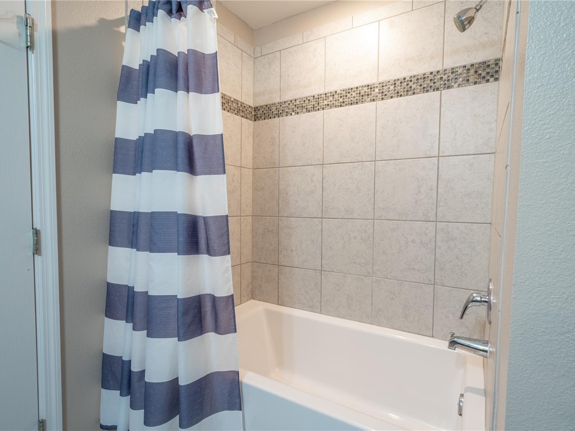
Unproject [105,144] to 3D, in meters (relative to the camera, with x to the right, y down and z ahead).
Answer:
(-0.79, -0.31, 1.25)

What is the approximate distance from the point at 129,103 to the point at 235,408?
4.57ft

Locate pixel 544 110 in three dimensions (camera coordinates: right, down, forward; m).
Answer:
(0.33, -0.14, 0.35)

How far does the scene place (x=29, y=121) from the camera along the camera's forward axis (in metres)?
1.04

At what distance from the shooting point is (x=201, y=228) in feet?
3.73

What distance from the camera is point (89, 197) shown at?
121cm

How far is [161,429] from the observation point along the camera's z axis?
1.09 m

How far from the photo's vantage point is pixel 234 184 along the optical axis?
1.92 meters

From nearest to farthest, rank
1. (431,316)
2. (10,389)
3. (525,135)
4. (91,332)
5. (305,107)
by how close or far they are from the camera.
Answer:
(525,135) → (10,389) → (91,332) → (431,316) → (305,107)

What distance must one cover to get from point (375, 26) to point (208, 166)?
1287mm

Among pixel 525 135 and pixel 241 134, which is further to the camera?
pixel 241 134

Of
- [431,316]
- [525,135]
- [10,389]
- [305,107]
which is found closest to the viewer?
[525,135]

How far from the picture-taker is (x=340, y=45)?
1.69m

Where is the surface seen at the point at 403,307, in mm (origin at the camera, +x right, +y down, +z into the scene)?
(661, 521, 1564)

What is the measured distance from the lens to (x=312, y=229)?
1834 millimetres

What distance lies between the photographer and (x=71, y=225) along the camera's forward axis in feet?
3.78

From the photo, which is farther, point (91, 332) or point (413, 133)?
point (413, 133)

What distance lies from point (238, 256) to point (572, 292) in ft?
5.88

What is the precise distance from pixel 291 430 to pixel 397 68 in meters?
1.82

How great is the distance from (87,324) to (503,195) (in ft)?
5.11

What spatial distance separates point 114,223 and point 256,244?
1.01 m

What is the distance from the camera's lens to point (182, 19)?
1.14 meters

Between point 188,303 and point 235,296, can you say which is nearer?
point 188,303
